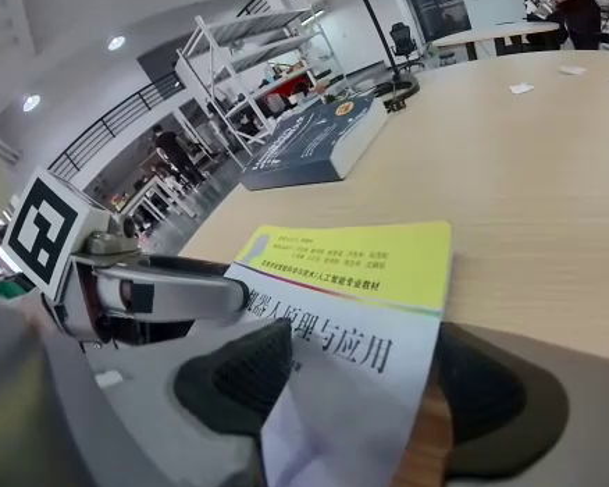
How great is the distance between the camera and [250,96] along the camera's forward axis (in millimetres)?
1828

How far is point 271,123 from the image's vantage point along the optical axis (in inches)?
83.72

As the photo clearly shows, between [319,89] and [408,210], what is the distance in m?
3.13

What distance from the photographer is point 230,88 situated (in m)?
5.14

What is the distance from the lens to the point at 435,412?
0.07m

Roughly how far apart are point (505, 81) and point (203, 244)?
0.61 meters

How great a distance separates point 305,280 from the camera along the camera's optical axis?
0.470 feet

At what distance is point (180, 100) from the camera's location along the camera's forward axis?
6.02 m

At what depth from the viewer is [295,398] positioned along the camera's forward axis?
109 millimetres

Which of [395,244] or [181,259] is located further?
[181,259]

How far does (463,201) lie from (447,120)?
0.542 ft

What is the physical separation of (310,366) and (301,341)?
0.053ft

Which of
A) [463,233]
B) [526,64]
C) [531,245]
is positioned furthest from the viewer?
[526,64]

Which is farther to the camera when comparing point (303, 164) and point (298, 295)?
point (303, 164)

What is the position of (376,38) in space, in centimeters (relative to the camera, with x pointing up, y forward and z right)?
(570.5, 408.2, 162.1)

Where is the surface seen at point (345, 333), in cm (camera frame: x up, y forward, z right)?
(-4.6, 10.4, 1.9)

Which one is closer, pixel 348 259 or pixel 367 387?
pixel 367 387

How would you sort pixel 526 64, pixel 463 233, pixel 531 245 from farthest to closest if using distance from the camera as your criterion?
pixel 526 64 → pixel 463 233 → pixel 531 245

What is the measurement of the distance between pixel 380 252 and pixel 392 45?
7.04 m

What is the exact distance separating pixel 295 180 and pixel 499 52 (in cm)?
169.0

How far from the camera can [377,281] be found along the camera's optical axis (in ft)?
0.36

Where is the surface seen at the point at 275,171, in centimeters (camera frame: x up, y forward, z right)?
(10.8, 31.8, -4.6)

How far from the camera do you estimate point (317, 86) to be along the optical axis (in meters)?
2.54
